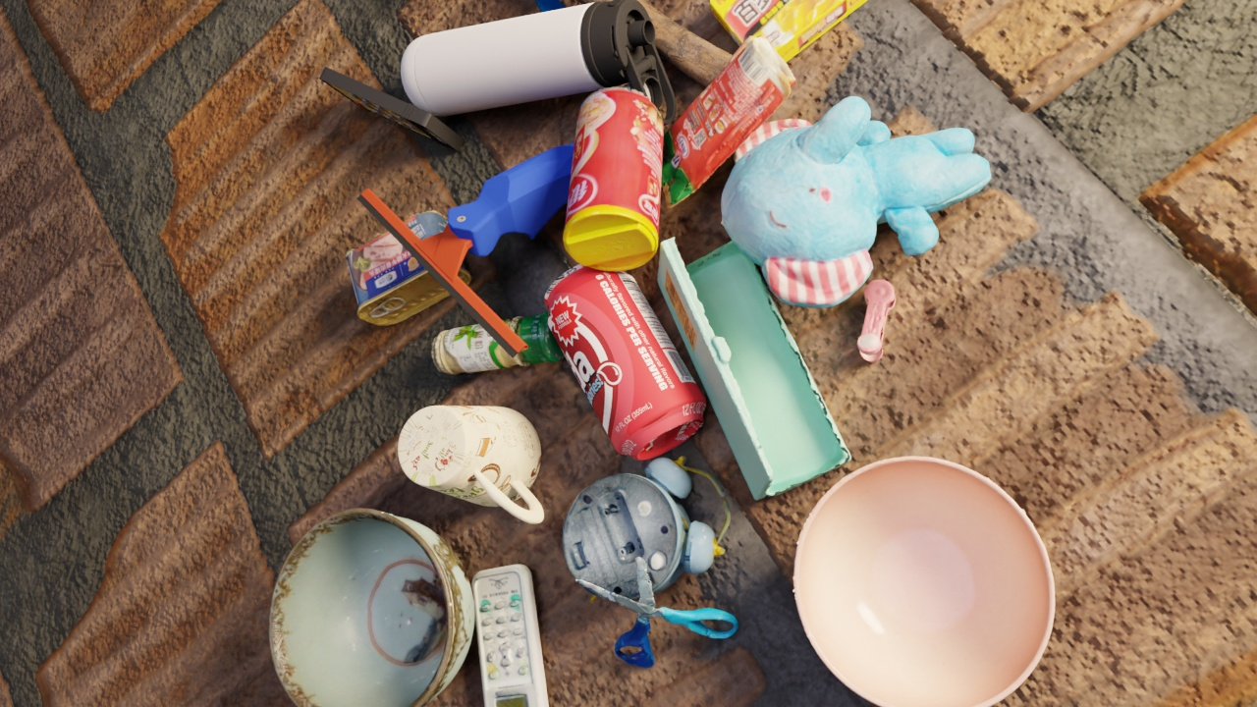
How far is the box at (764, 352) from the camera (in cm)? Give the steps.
Opposite edges: (671, 238), (787, 491)
Real size ≈ 19.5 cm
Size in pixels = sqrt((787 - 671)^2 + (491 - 238)^2) = 278 px
Focal length ≈ 900 px
Distance from the camera = focal length * real size / size in pixels = 900 * 19.5 / 278 = 63.1 cm
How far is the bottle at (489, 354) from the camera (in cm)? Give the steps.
Opposite edges: (431, 356), (552, 337)
Real size ≈ 9.9 cm
Size in pixels = sqrt((552 - 431)^2 + (356 - 337)^2) = 122 px
Distance from the camera = focal length * real size / size in pixels = 900 * 9.9 / 122 = 73.0 cm
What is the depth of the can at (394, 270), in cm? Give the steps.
Opposite edges: (410, 217), (409, 317)
Real size ≈ 8.5 cm
Size in pixels = sqrt((410 - 409)^2 + (317 - 217)^2) = 100 px
Distance from the camera = focal length * real size / size in pixels = 900 * 8.5 / 100 = 76.5 cm
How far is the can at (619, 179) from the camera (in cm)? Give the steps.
Opposite edges: (627, 87), (607, 270)
Real size ≈ 13.5 cm
Size in pixels = sqrt((627 - 607)^2 + (270 - 87)^2) = 184 px
Distance from the camera = focal length * real size / size in pixels = 900 * 13.5 / 184 = 66.0 cm
